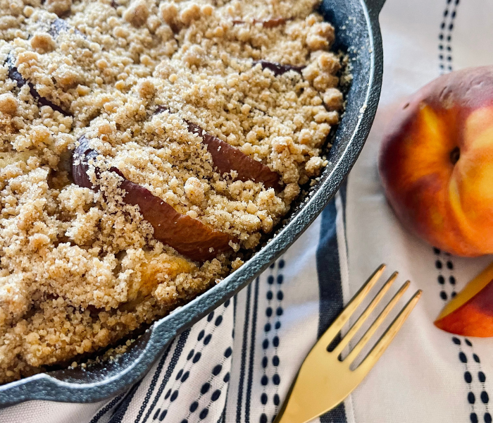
Q: What distance separates the surface at (139,144) from the camera?
A: 22.8 cm
Q: the camera and the dark fruit piece at (159,213) less than 40 cm apart?
A: Yes
Q: Given the surface at (423,57) and the fork tine at (365,315), return the one farther from the camera.
A: The surface at (423,57)
Q: What is the depth value of the surface at (136,279)?
A: 21.0 cm
